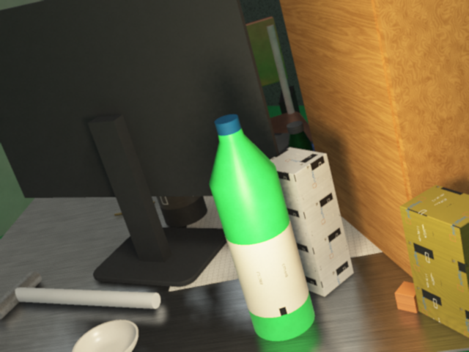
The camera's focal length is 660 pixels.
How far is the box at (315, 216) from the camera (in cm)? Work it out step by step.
Actual size ≈ 21.1 cm
Edges: (295, 148), (336, 286)
Apparent size = √((336 − 295)² + (286 − 148)²) = 144 px
Distance from the camera = focal length × actual size ÷ apparent size = 660 × 21.1 ÷ 144 = 96.7 cm
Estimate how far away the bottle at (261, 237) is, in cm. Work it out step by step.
Actual size ≈ 31.7 cm
Edges: (223, 115), (292, 337)
Apparent size = √((292 − 223)² + (337 − 115)²) = 232 px
Distance from the camera = focal length × actual size ÷ apparent size = 660 × 31.7 ÷ 232 = 90.2 cm
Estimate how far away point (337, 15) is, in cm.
87.0
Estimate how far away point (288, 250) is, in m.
0.859
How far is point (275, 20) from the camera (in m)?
3.931
